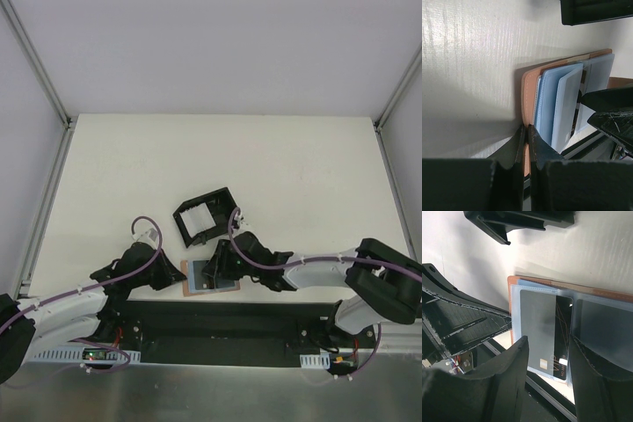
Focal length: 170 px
Projected onto the approach axis, the distance from the fingertips to the grey card at (536, 321) comes to 0.025 m.
The grey card at (536, 321) lies to the gripper's left.
